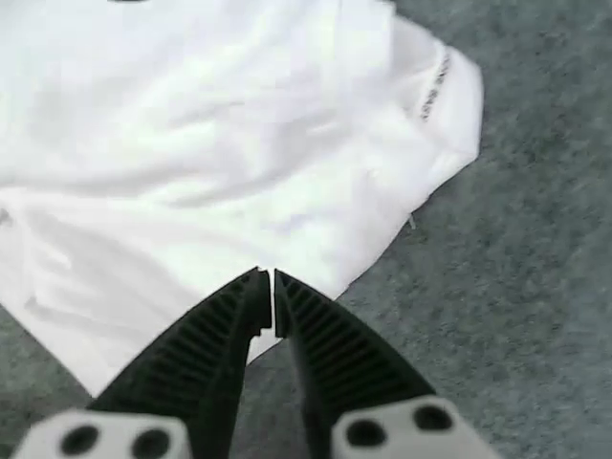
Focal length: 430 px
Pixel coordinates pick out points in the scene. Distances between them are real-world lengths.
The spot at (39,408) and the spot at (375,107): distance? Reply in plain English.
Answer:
Around 0.205 m.
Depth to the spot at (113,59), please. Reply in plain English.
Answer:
Depth: 0.165 m.
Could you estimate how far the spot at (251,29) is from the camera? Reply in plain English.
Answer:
I'd say 0.167 m.
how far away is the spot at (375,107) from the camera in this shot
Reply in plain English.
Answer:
Around 0.182 m.
